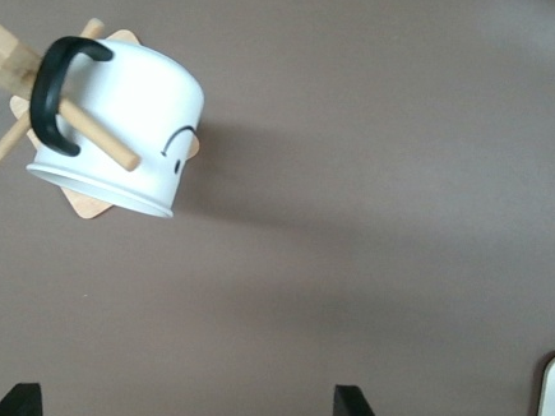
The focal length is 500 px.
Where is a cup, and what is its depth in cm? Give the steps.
Location: (137, 92)
Edges: (97, 198), (149, 49)
Span in pixels = √((149 − 97)² + (198 − 49)²) = 158 px
Actual span ≈ 9.2 cm
Depth = focal length × actual span / span in pixels = 500 × 9.2 / 158 = 29.1 cm
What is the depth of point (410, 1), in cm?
57.6
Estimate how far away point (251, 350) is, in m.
0.598
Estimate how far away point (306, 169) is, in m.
0.584
